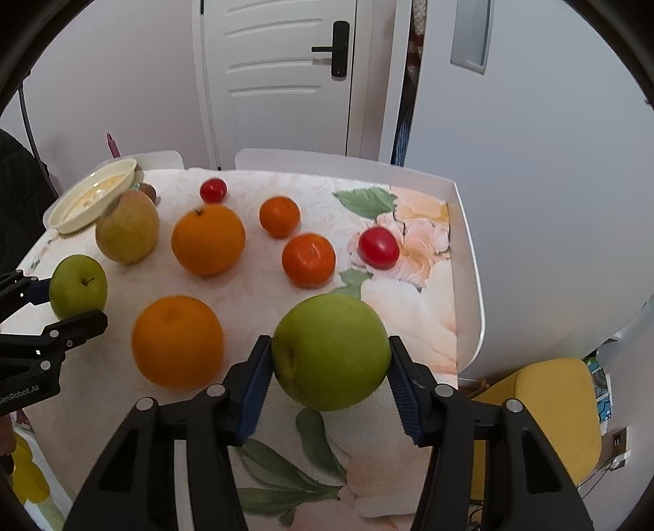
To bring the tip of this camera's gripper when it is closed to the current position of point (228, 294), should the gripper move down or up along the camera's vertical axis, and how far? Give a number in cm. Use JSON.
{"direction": "up", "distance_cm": 2.5}

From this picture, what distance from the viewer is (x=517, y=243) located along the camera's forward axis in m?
0.335

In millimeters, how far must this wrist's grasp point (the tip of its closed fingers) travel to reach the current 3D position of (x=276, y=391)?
41

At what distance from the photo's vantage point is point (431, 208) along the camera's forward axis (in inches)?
9.62

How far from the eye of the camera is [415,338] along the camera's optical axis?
153 mm

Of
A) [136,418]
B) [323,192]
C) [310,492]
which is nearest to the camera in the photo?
[136,418]

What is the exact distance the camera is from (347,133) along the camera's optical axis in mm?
986

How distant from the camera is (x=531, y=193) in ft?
0.869

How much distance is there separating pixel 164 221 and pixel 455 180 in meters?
0.376

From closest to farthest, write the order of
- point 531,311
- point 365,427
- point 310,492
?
point 310,492
point 365,427
point 531,311

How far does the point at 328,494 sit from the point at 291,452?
0.102 feet

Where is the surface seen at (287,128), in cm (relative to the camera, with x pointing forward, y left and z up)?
(103.1, 19.0, 71.4)

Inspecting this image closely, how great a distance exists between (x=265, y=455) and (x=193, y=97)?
1.465 metres

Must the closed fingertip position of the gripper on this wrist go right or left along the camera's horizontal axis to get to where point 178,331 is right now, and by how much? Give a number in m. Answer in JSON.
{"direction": "left", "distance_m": 0.075}

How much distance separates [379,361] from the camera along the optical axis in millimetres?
99

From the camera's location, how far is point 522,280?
385 mm

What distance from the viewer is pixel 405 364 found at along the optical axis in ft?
0.313

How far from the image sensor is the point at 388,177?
25.3cm

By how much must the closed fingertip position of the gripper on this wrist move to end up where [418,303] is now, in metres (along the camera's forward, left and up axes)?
(0.041, -0.064, 0.019)

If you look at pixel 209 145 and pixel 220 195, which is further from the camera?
pixel 209 145

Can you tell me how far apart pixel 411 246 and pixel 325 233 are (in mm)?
78

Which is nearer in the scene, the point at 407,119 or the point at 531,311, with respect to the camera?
the point at 407,119

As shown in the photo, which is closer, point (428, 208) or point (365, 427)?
point (365, 427)

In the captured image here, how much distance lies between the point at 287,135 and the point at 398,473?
1268 millimetres

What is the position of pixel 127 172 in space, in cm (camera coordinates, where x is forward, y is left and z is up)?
(31.5, 36.2, 19.1)

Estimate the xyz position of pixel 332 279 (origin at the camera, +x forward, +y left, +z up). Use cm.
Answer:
(18.8, -0.3, 0.0)

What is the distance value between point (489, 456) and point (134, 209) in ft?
0.894
